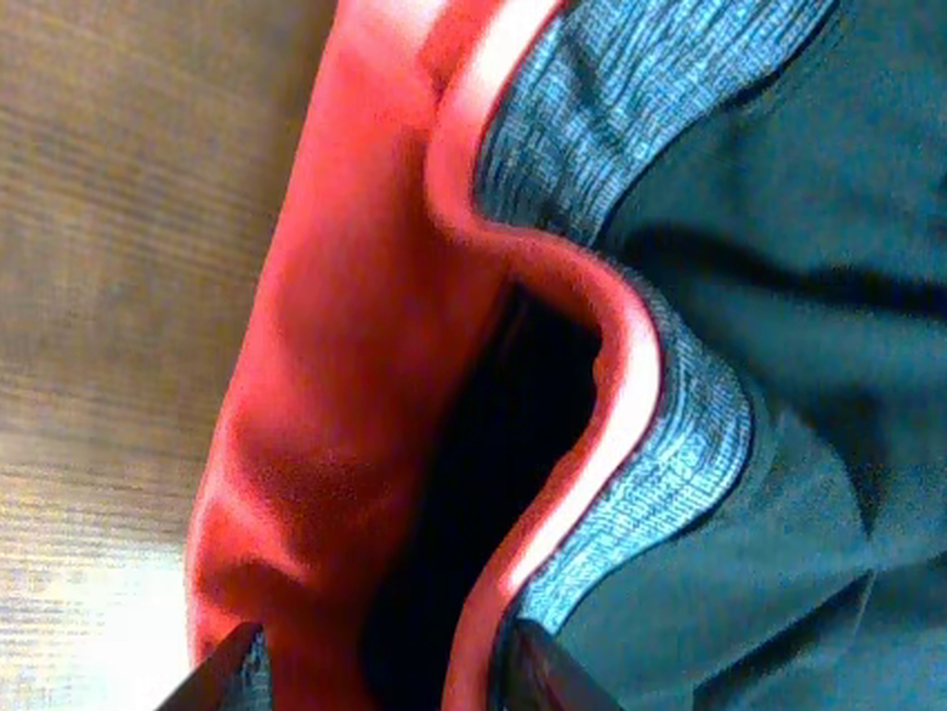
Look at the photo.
(1) Give the two-axis move, ignoring depth, that centers the gripper on the black fabric seen at (861,223). [millimeters]
Solution: 110 to the right and 36 up
(2) Measured only along the gripper's pointing direction, how far away from the fingertips is the black fabric seen at (861,223) (millimeters)? Leave out the unit.
Solution: 100
